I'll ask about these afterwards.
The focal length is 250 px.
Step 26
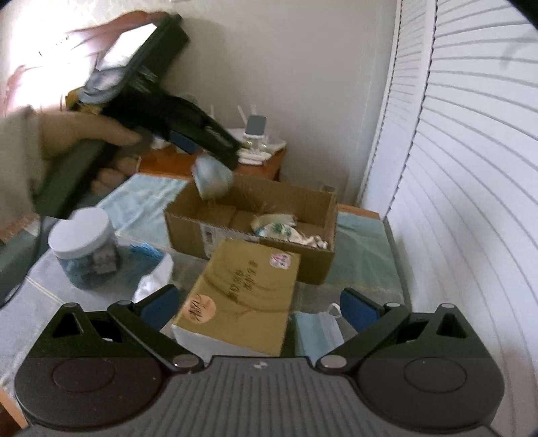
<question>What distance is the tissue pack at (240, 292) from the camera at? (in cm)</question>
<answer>around 23.0 cm</answer>
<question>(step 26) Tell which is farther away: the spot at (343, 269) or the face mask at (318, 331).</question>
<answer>the spot at (343, 269)</answer>
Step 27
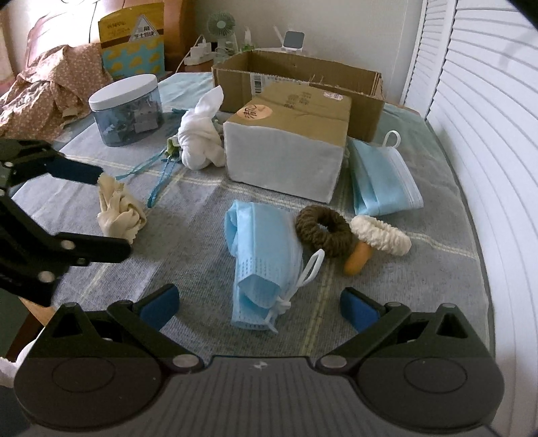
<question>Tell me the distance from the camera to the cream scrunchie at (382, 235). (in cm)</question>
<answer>around 15.3 cm</answer>
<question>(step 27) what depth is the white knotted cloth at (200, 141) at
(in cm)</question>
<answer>around 21.6 cm</answer>
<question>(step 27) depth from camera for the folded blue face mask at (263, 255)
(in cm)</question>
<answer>around 12.8 cm</answer>
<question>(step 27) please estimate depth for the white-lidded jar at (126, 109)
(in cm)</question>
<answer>around 25.1 cm</answer>
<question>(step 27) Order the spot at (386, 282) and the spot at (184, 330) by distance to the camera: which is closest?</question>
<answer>the spot at (184, 330)</answer>
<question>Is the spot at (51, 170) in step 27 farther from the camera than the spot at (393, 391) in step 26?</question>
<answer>yes</answer>
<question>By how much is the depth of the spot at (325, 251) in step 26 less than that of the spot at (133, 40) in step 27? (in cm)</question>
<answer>32.1 cm</answer>
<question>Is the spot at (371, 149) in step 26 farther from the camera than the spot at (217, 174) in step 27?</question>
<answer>yes</answer>
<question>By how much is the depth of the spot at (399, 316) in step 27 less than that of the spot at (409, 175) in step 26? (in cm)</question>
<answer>33.3 cm</answer>
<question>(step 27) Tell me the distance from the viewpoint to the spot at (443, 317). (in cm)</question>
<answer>around 6.9 cm</answer>
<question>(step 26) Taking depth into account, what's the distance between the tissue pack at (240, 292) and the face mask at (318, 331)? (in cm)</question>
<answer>around 8.5 cm</answer>
